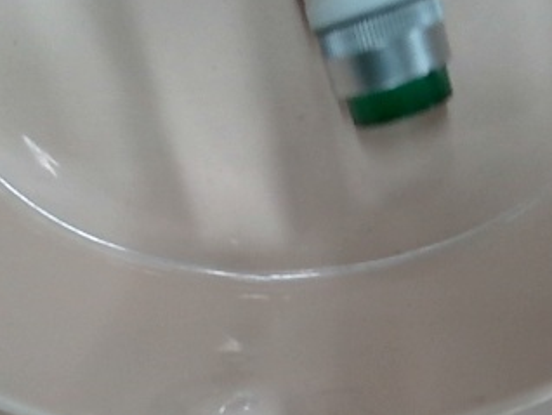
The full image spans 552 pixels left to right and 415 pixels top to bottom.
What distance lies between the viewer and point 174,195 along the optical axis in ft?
0.628

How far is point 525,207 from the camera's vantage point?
179 millimetres

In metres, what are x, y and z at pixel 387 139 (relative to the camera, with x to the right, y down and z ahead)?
(0.030, -0.018, 0.184)

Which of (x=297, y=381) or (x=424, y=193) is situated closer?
(x=297, y=381)

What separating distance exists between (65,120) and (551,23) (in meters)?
0.129

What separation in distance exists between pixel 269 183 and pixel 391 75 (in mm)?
44

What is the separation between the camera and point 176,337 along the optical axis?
17.2 cm

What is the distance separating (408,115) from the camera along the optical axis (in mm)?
176

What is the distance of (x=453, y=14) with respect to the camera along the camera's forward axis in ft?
0.566

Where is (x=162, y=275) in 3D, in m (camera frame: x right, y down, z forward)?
(-0.032, 0.019, 0.190)

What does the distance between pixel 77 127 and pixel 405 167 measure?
9.0 cm

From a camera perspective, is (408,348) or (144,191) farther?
(144,191)

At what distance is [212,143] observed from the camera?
7.41 inches

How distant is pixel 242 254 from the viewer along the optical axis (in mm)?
194

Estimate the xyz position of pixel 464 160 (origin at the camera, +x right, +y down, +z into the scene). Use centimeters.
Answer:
(5.1, -1.2, 18.2)

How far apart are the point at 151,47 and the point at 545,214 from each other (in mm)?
111

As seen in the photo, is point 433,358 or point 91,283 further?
point 91,283

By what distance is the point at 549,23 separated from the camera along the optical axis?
17.1 cm

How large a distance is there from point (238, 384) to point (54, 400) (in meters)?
0.042

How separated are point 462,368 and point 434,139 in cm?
6.3

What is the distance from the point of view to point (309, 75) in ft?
0.596
